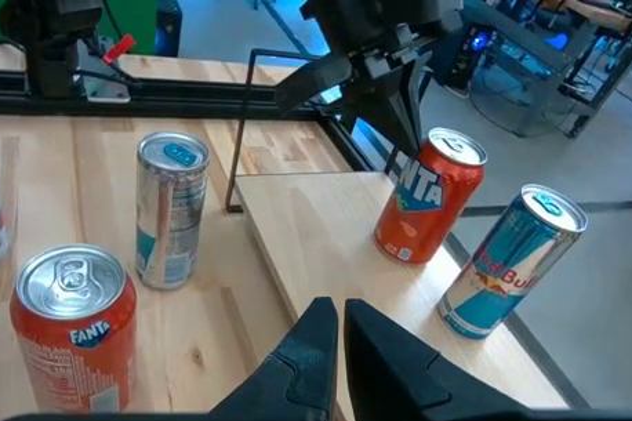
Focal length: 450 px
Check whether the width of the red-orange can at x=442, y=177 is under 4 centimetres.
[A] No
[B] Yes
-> [A]
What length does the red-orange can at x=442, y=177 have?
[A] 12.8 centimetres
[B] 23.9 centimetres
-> [A]
